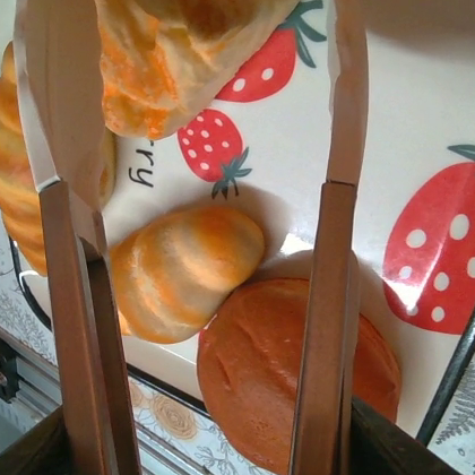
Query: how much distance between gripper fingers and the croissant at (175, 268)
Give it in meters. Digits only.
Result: 0.104
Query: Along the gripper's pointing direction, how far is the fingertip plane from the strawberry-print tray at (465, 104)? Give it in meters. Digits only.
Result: 0.078
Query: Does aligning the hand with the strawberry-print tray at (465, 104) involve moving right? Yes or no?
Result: Yes
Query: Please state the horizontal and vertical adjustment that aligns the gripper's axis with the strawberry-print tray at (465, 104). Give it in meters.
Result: right: 0.082, up: 0.057
